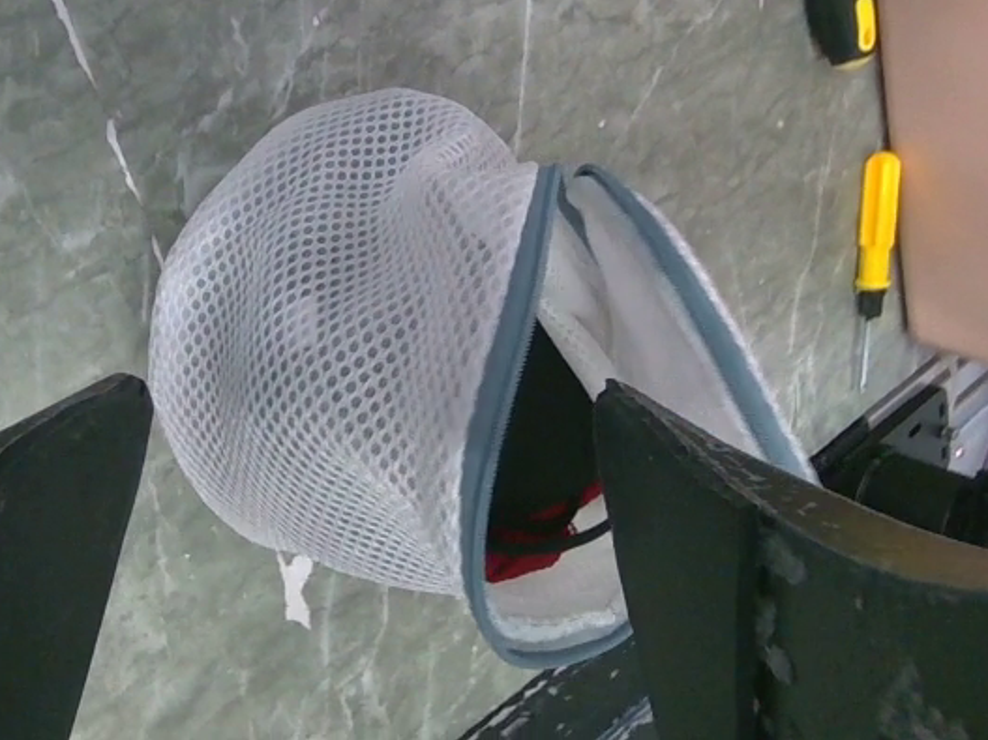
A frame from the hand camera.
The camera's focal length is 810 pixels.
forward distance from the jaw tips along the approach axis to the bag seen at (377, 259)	55 millimeters.
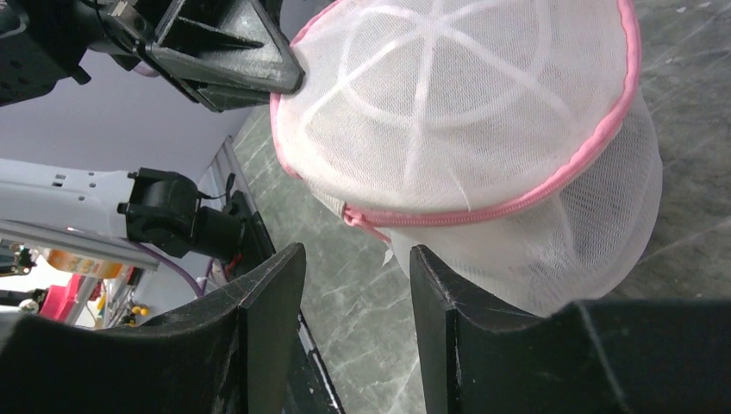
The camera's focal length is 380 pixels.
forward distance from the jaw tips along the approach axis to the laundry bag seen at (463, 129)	27 millimeters.
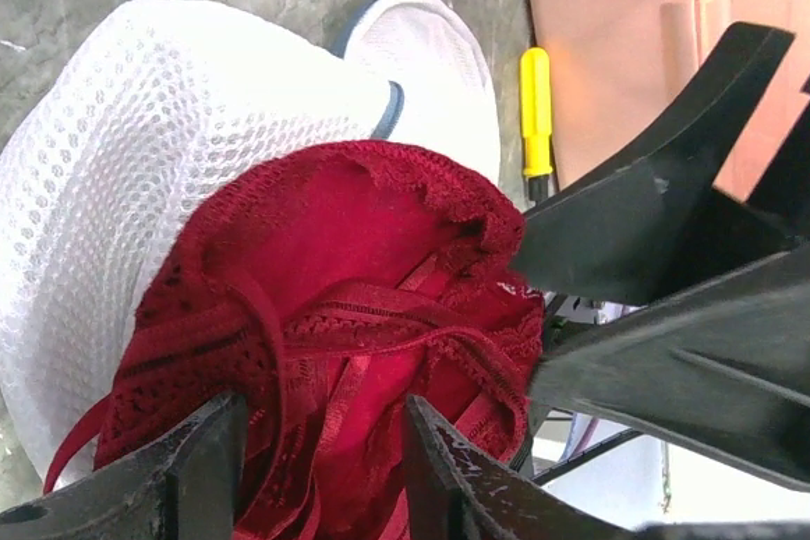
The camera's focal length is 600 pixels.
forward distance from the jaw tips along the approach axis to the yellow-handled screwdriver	310 millimeters.
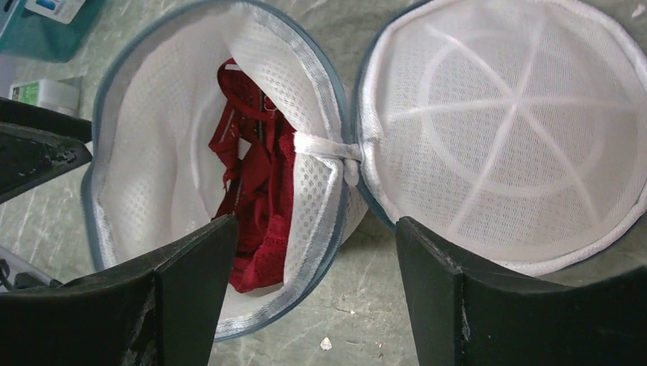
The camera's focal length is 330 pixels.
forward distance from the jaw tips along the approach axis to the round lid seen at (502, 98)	50 millimeters.
